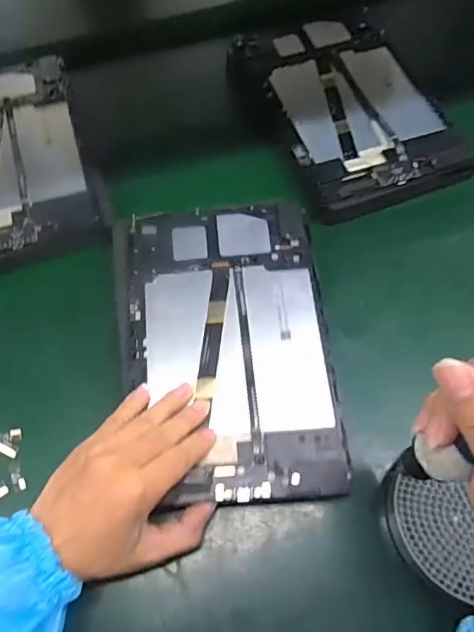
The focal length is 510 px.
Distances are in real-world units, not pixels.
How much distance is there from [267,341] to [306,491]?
0.375 feet

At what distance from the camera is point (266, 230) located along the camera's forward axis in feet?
1.43

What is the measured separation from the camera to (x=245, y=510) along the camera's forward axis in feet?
1.16

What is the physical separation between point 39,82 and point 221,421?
1.345 ft

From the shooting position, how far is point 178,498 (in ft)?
1.10

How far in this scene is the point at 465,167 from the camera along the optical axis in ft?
1.61

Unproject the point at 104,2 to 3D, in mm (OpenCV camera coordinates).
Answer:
(-297, -691, 1186)

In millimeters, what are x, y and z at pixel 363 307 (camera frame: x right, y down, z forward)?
(104, -5, 440)

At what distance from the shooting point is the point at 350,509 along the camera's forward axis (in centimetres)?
35.8

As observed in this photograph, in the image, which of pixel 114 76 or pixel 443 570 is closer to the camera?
pixel 443 570

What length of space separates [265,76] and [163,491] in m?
0.42

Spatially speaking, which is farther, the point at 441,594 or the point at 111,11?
the point at 111,11

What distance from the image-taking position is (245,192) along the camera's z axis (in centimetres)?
46.9

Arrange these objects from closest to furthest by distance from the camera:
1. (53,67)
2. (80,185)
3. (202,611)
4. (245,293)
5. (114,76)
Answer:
(202,611) → (245,293) → (80,185) → (53,67) → (114,76)

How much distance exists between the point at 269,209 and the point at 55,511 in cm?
29.0

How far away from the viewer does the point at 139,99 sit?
0.65 meters

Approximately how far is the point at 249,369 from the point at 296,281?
3.34 inches

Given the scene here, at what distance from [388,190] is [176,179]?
0.620ft

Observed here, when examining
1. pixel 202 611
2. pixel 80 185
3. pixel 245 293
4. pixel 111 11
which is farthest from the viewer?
pixel 111 11

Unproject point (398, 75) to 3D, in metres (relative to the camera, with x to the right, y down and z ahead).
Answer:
(0.156, -0.233, 0.544)

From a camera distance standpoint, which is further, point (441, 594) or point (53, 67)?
point (53, 67)

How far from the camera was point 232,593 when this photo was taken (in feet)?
1.10

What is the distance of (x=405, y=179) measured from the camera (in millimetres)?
480
